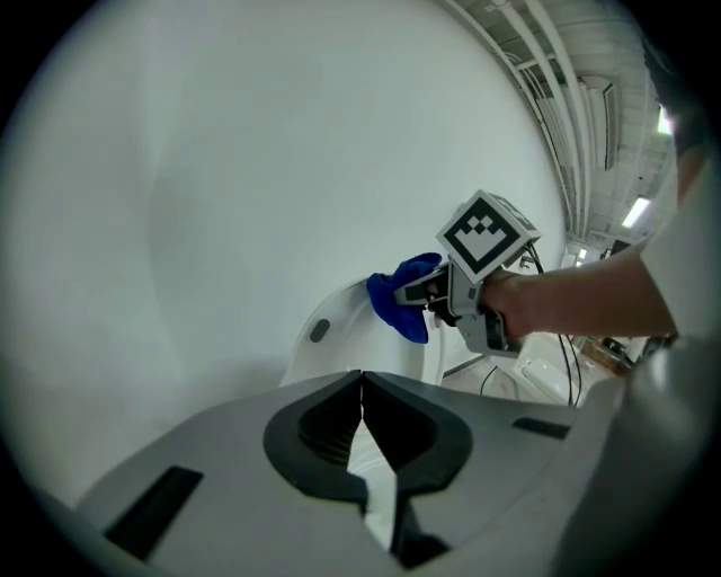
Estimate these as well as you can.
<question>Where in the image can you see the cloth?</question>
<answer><385, 296></answer>
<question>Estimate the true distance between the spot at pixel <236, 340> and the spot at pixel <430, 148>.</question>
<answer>about 92.4 cm</answer>
